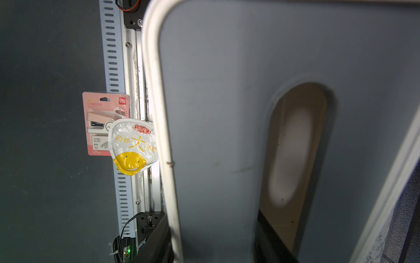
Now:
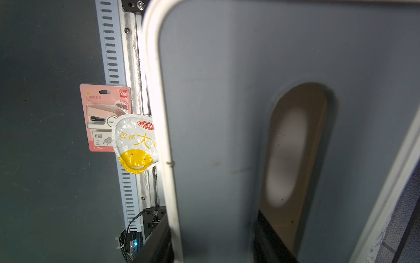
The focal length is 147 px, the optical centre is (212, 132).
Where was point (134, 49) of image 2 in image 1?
[133, 61]
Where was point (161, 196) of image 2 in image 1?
[156, 201]
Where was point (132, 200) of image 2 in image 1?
[126, 204]
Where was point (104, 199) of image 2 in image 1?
[99, 202]
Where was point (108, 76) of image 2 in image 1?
[109, 85]
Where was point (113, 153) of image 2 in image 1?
[110, 157]
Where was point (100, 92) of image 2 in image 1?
[100, 99]
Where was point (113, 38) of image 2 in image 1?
[115, 51]
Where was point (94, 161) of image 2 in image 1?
[92, 165]
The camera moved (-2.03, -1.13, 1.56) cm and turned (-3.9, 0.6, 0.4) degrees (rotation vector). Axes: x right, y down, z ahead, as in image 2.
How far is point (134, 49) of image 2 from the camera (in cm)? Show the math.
Match in image 1: (133, 61)
Lens distortion: small, but non-square pixels can throw off triangulation
Depth by eye ≈ 29.4 cm
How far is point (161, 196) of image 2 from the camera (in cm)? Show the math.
Match in image 1: (156, 201)
Lens distortion: small, but non-square pixels can throw off triangulation
Depth by eye ≈ 38.5 cm
